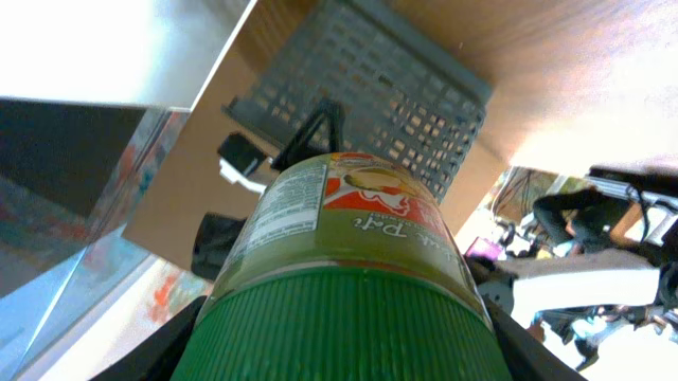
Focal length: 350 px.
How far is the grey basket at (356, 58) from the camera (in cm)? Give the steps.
Real span ≈ 34.7 cm
Edges: (285, 46), (462, 161)
Span in pixels = √((462 − 285)² + (161 − 46)²) = 211 px
Distance from the camera = focal length × real span ÷ span in pixels = 350 × 34.7 ÷ 211 = 57.6 cm
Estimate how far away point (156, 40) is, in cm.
54.5
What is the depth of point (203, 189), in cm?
91.2
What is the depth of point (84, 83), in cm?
44.9
